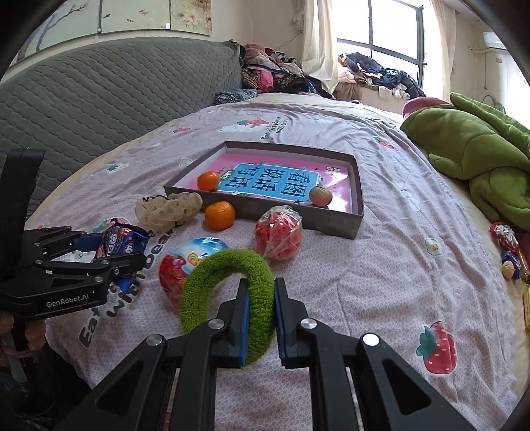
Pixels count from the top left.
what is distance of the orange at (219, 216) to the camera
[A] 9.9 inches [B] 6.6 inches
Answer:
A
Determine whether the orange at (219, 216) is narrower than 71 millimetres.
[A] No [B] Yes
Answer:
B
